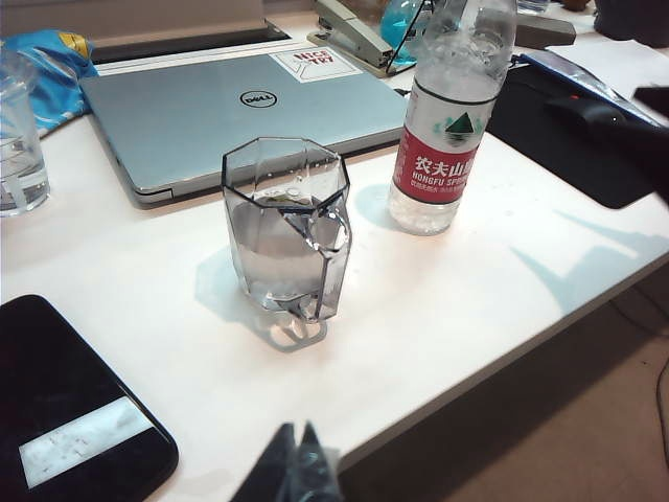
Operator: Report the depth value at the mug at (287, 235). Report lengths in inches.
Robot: Around 10.9 inches.
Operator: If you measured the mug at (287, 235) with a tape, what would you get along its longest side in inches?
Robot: Looks like 5.2 inches.
